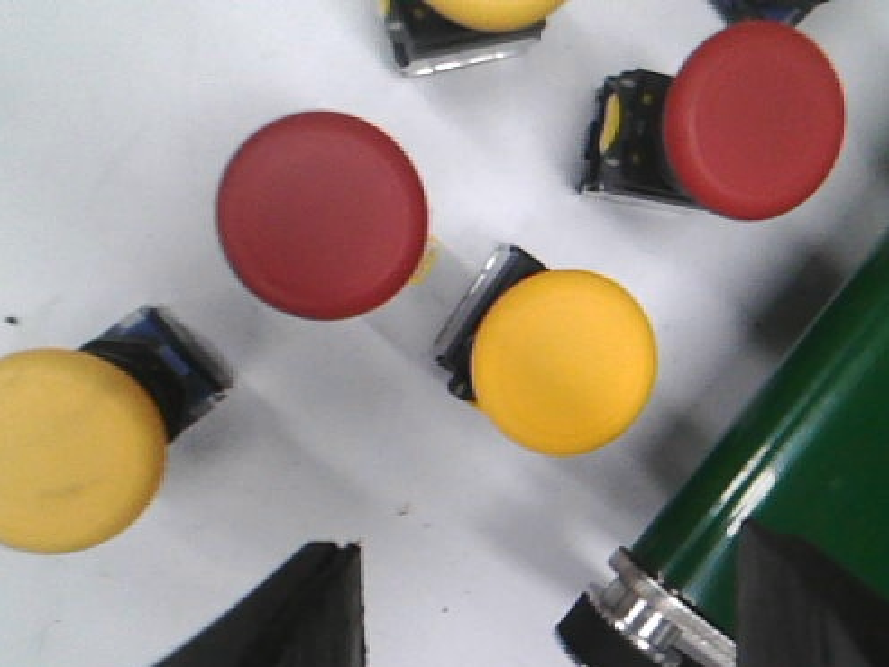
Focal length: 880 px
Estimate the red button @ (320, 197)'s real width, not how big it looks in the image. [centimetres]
About 3.8 cm

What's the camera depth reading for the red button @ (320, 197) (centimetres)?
About 16.4 cm

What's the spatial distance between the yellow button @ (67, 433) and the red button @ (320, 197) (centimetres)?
About 6.3 cm

